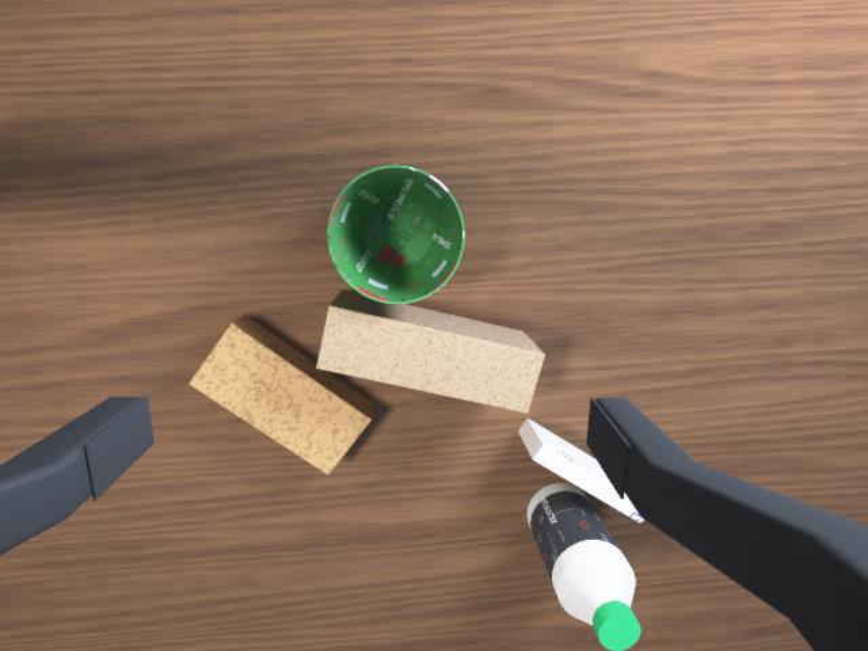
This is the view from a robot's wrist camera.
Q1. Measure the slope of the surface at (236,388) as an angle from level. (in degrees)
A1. About 0 degrees

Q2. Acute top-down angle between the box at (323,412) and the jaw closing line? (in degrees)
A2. About 37 degrees

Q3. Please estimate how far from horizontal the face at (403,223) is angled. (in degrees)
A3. About 0 degrees

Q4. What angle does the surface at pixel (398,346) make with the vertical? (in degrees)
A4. About 90 degrees

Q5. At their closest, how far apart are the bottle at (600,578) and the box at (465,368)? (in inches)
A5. About 4.5 in

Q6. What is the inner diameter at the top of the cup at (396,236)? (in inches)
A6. About 3.6 in

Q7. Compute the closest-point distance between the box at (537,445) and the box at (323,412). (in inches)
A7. About 5.4 in

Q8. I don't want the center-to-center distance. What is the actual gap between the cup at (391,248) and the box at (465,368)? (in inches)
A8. About 0.5 in

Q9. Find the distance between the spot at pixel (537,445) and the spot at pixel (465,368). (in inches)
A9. About 4.2 in

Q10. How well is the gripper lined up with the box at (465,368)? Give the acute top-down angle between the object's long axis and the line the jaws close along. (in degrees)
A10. About 13 degrees

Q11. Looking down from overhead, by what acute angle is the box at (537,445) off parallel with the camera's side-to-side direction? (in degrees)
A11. About 33 degrees

